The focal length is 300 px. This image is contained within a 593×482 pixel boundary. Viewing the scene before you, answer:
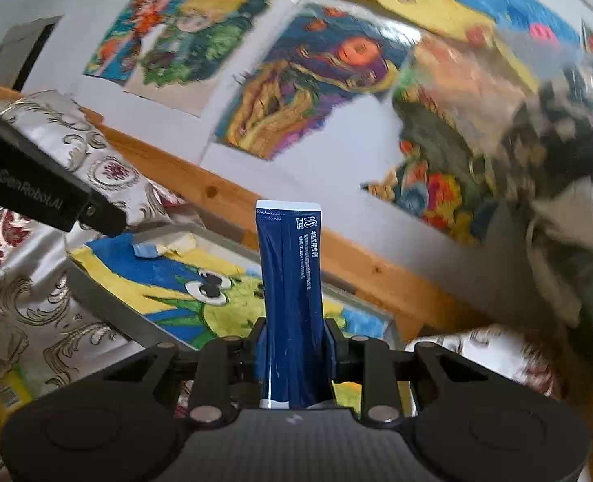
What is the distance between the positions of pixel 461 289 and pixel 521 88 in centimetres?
42.0

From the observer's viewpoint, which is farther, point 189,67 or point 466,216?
point 189,67

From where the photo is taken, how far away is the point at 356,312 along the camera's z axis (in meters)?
0.420

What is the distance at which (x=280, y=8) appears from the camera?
1.661 ft

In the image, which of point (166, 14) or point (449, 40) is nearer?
point (449, 40)

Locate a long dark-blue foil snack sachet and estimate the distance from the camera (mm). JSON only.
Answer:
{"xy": [290, 292], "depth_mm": 141}

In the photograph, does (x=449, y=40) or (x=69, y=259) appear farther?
(x=449, y=40)

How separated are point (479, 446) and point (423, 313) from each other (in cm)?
40.5

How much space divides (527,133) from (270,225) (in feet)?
0.935

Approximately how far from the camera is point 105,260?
0.932 feet

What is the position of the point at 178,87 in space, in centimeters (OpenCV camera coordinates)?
(-24.7, -32.4, 54.5)

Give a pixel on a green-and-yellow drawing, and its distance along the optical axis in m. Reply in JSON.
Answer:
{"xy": [238, 308], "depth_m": 0.345}

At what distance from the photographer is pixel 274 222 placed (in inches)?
6.56

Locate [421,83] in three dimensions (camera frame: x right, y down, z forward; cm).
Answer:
(22.4, -28.4, 45.8)

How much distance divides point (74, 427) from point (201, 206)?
0.449 metres

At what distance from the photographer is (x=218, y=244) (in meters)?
0.455

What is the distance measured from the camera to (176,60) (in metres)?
0.547

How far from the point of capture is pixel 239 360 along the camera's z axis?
3.57 inches

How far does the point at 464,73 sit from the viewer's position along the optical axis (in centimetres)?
44.7
